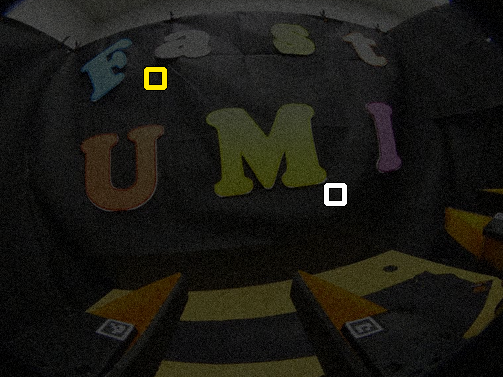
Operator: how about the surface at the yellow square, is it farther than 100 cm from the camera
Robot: no
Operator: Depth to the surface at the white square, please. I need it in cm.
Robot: ~76 cm
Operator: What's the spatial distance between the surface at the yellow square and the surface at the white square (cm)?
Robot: ~91 cm
